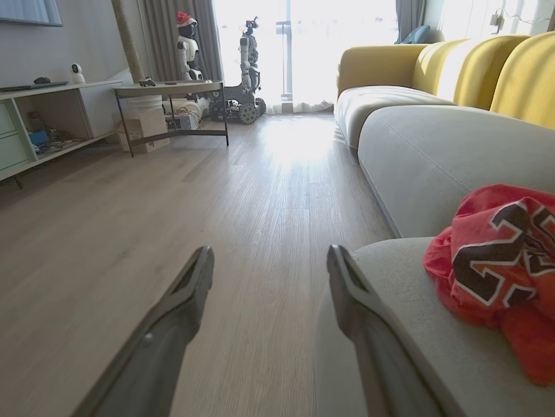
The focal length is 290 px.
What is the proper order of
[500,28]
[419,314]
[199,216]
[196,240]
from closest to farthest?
1. [419,314]
2. [196,240]
3. [199,216]
4. [500,28]

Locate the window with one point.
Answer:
(325, 54)

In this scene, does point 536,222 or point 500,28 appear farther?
point 500,28

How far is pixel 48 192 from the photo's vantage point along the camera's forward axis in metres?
1.60

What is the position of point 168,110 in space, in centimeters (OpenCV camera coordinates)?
(-101.9, -90.9, 264.9)

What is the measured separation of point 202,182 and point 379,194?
0.98m

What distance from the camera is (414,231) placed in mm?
776

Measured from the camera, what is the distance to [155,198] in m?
1.45

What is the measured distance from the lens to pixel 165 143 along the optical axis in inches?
97.09

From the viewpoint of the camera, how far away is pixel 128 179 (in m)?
1.73

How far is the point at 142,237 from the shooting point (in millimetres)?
1118

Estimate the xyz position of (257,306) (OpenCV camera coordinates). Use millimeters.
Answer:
(-55, 266, 782)

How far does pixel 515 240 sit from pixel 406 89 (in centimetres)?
206.7

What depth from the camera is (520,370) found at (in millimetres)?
223

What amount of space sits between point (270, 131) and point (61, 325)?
2.35 metres

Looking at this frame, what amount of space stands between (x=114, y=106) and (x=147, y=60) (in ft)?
4.80

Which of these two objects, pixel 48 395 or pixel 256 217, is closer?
pixel 48 395

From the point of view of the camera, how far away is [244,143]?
2390 millimetres

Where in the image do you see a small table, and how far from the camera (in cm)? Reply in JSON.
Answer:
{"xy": [170, 92], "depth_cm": 192.9}
